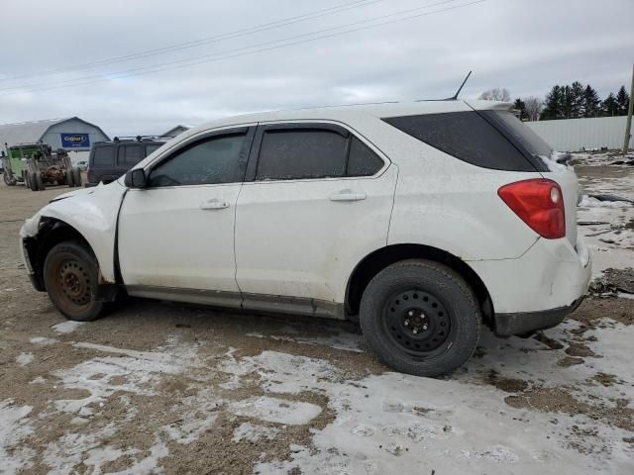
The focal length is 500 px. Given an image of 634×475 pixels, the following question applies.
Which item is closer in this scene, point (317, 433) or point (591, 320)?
point (317, 433)

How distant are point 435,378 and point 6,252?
7.70 metres

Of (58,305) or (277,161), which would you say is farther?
(58,305)

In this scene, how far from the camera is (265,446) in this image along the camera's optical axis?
2623 millimetres

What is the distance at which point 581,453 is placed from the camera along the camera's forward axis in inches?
97.5

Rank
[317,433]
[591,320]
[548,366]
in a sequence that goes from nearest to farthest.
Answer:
[317,433]
[548,366]
[591,320]

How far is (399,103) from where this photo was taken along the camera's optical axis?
3502 millimetres

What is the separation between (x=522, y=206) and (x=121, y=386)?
278 cm

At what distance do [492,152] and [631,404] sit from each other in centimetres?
167

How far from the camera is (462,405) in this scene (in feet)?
9.73

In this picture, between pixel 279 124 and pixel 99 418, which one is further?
pixel 279 124

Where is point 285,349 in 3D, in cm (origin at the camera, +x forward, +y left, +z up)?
(386, 24, -86)

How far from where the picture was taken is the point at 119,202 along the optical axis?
4.27 metres

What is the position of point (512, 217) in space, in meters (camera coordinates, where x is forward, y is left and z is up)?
(2.95, -1.15, 0.12)

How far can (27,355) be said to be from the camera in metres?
3.94

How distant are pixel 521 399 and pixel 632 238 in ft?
16.4

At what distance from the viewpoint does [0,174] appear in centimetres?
5081

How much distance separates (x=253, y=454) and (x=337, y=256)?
137 cm

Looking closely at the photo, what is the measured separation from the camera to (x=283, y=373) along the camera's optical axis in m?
3.46

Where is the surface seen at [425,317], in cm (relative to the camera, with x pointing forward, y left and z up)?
(326, -70, -52)

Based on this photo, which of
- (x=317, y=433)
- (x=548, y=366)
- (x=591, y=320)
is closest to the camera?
(x=317, y=433)

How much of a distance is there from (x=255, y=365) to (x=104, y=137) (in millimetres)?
73457

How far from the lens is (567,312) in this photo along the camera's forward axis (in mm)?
3090
